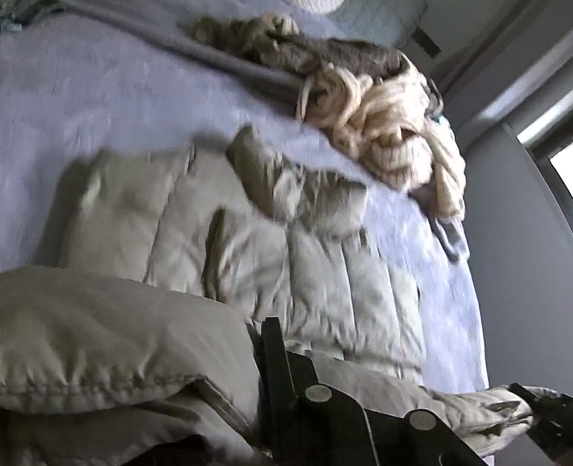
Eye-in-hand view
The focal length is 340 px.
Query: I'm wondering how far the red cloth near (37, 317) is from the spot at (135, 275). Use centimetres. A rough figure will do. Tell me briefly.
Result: I can't tell, because I don't see any red cloth.
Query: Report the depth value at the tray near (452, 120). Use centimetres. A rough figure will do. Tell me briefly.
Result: I can't see the tray here.
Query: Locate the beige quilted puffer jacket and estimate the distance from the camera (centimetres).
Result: (241, 240), 40 cm
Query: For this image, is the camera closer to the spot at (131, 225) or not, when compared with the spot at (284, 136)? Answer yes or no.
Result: yes
